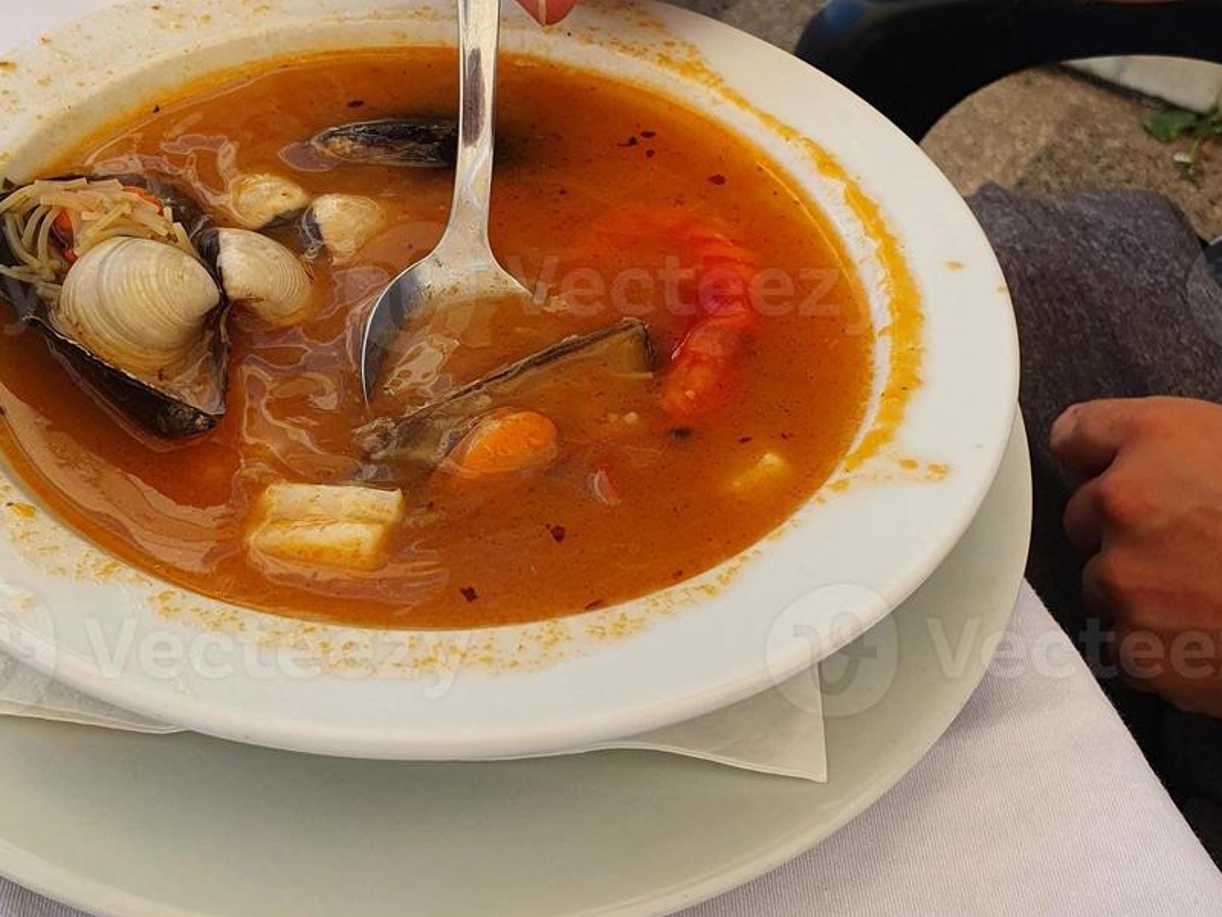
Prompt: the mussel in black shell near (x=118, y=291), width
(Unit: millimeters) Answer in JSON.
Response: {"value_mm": 42}

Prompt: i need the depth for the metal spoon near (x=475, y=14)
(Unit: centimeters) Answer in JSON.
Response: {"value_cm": 50.9}

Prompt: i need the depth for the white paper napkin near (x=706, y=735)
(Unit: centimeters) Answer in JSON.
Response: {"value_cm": 39.3}

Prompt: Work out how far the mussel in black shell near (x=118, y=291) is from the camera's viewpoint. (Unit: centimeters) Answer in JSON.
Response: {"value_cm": 44.8}

